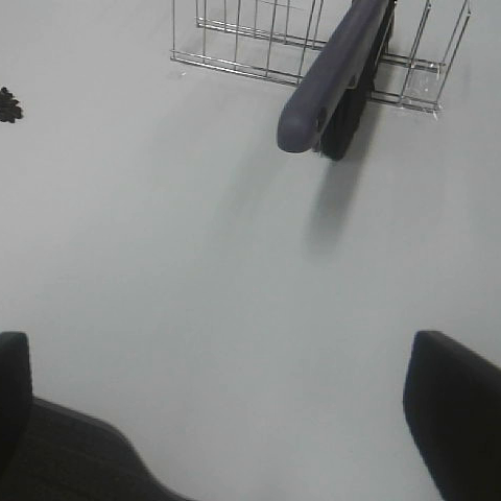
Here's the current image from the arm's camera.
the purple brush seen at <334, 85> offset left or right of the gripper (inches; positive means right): 3.3
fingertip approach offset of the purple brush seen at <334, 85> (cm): 26.8
